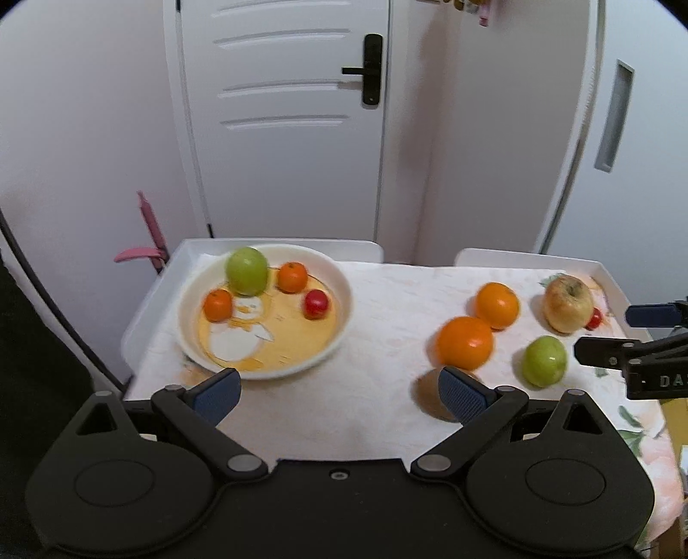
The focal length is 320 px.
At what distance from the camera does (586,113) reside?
12.29 inches

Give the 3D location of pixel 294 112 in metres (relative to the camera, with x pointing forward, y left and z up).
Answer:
(1.038, 0.165, 0.693)

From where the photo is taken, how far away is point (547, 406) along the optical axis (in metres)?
0.082

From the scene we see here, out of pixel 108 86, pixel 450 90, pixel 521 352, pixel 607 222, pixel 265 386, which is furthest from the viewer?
pixel 450 90

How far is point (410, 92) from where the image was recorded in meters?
0.966

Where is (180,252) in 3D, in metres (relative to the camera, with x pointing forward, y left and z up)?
(0.393, 0.214, 0.063)

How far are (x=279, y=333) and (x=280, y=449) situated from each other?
129 mm

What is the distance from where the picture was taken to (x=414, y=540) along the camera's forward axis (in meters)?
0.041

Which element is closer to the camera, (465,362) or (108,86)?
(465,362)

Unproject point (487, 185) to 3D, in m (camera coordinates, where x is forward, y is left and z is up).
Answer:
(0.672, -0.352, 0.270)

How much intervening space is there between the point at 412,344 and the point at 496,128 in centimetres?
56.7

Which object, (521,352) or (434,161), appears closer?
(521,352)

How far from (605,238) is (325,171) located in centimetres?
101.9

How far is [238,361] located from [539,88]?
0.626 m

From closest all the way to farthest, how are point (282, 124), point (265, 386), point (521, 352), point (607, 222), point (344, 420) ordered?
1. point (344, 420)
2. point (265, 386)
3. point (521, 352)
4. point (607, 222)
5. point (282, 124)

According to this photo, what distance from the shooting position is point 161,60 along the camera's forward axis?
801 millimetres

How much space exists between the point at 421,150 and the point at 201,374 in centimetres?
115.0

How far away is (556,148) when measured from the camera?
386 mm

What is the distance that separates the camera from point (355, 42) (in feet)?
2.777

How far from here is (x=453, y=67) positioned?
77.7 centimetres

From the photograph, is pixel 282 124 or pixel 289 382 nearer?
pixel 289 382

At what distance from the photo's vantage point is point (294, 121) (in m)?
1.064

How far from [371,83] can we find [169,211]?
90.1 cm
